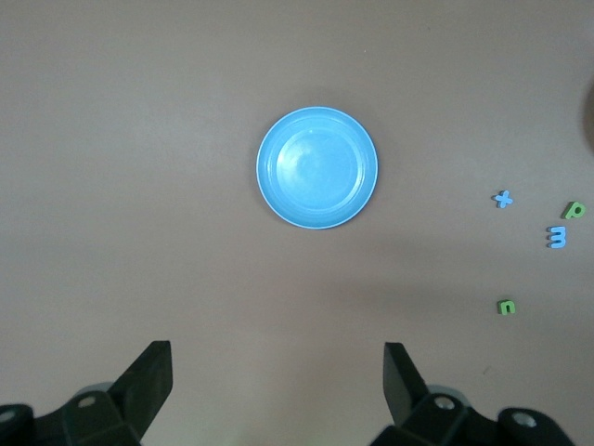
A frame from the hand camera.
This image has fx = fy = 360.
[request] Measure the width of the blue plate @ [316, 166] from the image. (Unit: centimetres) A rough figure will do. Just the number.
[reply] 20
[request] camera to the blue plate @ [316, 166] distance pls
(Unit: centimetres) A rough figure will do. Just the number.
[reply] 61
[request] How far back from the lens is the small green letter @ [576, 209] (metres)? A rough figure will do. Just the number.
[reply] 0.61
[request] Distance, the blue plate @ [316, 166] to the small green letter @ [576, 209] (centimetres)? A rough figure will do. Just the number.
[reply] 45
